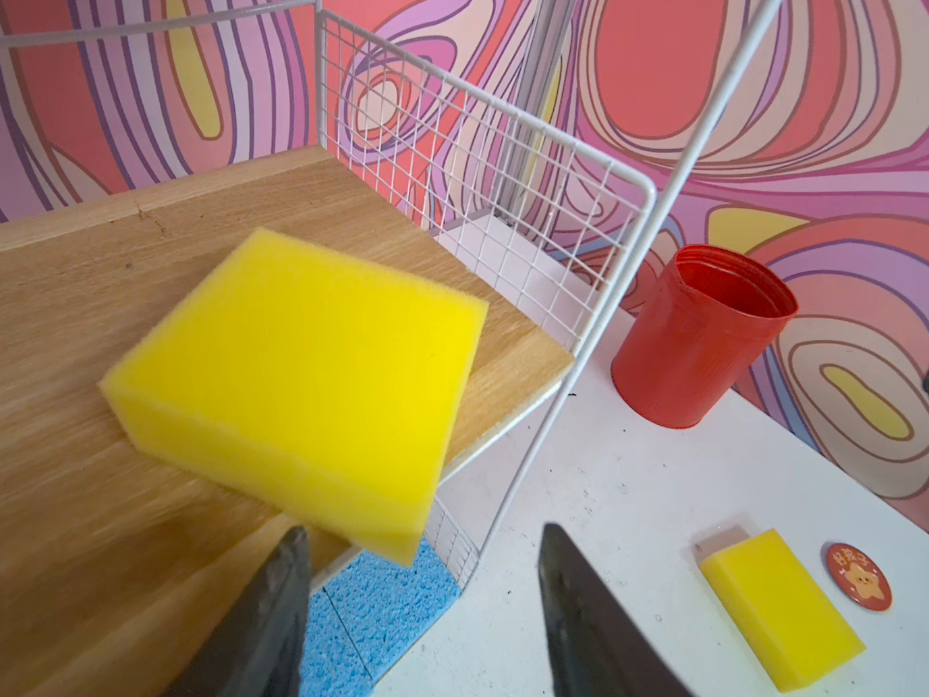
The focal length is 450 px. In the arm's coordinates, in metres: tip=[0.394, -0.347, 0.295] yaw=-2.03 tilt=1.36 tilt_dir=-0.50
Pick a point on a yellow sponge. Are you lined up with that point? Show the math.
Yellow sponge: at (291, 388)
Spot straight below the gripper: (403, 610)
Error right in the picture ~ -0.034 m
Error up in the picture ~ 0.037 m
Picture right, in the arm's axes = (cos(yaw), sin(yaw)) = (cos(-2.03), sin(-2.03)) = (-0.443, -0.896)
Picture up, in the arm's axes = (-sin(yaw), cos(yaw)) = (0.896, -0.443)
Move = error right * picture right + error up * picture up = -0.034 * (-0.443, -0.896) + 0.037 * (0.896, -0.443) = (0.048, 0.014) m
Goal = tip + move = (0.394, -0.347) + (0.048, 0.014) = (0.442, -0.333) m
Length of the move = sqrt(0.048**2 + 0.014**2) = 0.050 m
Lined up (within 0.02 m)? 0.050 >= 0.02, so no
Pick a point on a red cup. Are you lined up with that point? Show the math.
Red cup: at (718, 307)
Spot straight below the gripper: (403, 610)
Error right in the picture ~ 0.282 m
Error up in the picture ~ 0.254 m
Picture right, in the arm's axes = (cos(yaw), sin(yaw)) = (cos(-2.03), sin(-2.03)) = (-0.443, -0.896)
Picture up, in the arm's axes = (-sin(yaw), cos(yaw)) = (0.896, -0.443)
Move = error right * picture right + error up * picture up = 0.282 * (-0.443, -0.896) + 0.254 * (0.896, -0.443) = (0.103, -0.365) m
Goal = tip + move = (0.394, -0.347) + (0.103, -0.365) = (0.497, -0.712) m
Length of the move = sqrt(0.103**2 + (-0.365)**2) = 0.379 m
Lined up (within 0.02 m)? 0.379 >= 0.02, so no
